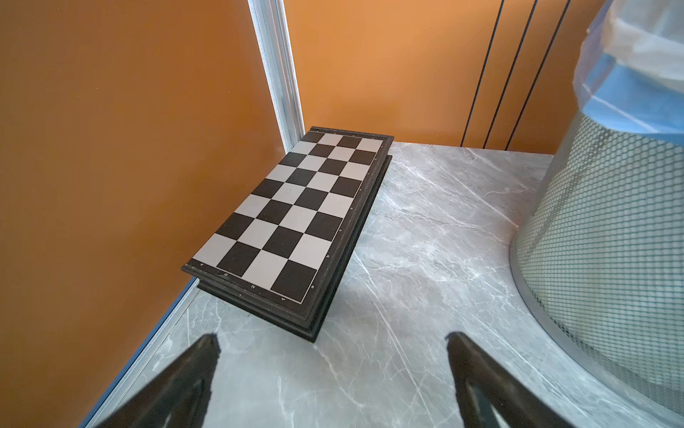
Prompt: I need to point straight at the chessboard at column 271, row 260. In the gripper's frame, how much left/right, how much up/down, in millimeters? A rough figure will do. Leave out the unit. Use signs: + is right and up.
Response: [-67, -73]

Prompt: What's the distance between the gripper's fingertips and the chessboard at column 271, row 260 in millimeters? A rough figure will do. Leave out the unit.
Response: 174

